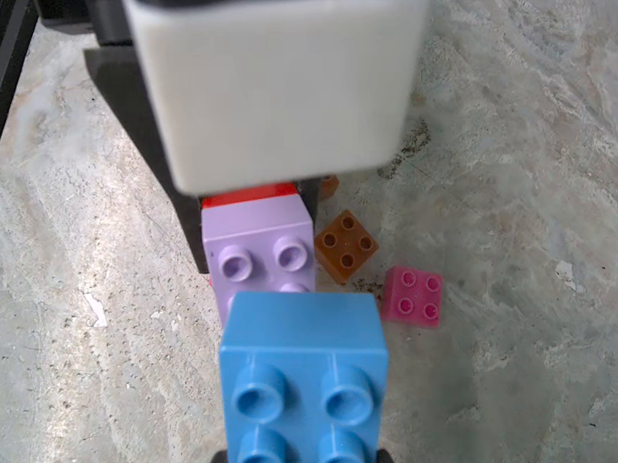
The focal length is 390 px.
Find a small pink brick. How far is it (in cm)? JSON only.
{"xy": [413, 287], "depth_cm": 24.3}
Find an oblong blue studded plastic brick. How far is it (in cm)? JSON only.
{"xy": [258, 386], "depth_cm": 7.5}
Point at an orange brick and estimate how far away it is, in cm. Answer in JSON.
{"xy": [348, 246], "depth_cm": 24.6}
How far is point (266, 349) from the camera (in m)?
0.08
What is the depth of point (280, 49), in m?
0.04
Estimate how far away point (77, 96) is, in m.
0.27
